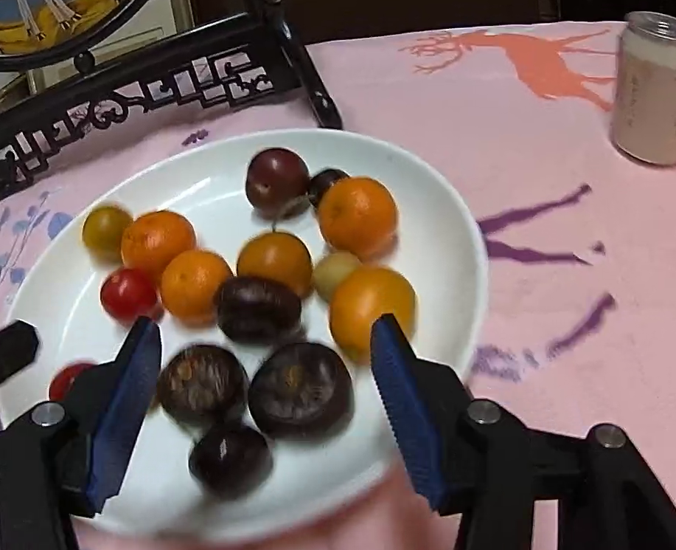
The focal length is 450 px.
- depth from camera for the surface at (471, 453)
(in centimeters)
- 7.9 centimeters, roughly.
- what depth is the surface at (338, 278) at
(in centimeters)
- It's roughly 20.5 centimeters from the lens.
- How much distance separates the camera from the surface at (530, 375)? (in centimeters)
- 18.3 centimeters or so.
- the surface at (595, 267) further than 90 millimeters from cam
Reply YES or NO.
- YES
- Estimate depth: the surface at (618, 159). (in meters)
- Approximately 0.260 meters.
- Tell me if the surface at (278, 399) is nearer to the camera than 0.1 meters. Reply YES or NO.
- NO
